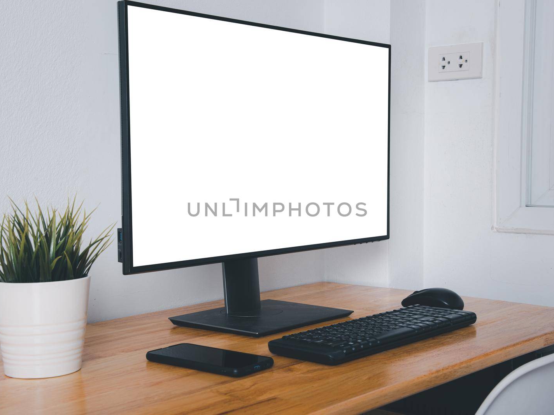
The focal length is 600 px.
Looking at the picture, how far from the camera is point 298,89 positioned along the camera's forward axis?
3.82 ft

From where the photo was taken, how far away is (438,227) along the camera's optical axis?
5.44 feet

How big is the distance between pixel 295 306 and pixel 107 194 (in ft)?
1.44

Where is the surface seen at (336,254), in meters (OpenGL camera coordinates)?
(0.17, -0.13, -1.67)

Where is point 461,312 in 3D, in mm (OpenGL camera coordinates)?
(331, -189, -1085)

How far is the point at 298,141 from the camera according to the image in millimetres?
1166

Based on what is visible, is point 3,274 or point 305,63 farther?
point 305,63

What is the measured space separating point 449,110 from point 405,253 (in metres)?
0.40

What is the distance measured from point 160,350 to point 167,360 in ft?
0.15

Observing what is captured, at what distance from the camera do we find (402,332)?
0.94m

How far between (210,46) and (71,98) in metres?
0.30

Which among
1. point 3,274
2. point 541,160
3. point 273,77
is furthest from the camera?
point 541,160

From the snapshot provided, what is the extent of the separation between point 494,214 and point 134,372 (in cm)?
107

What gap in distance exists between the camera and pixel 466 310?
48.9 inches

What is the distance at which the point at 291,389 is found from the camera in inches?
28.6

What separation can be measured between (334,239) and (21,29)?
2.32 feet

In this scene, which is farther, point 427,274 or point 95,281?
point 427,274

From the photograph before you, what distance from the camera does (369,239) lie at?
134 centimetres

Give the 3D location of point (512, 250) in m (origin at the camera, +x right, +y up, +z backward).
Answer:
(0.59, -0.11, -1.52)

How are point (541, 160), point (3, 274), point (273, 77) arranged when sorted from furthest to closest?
1. point (541, 160)
2. point (273, 77)
3. point (3, 274)

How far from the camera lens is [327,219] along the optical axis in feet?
4.02

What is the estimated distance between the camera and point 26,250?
0.79m

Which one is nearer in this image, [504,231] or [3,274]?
[3,274]
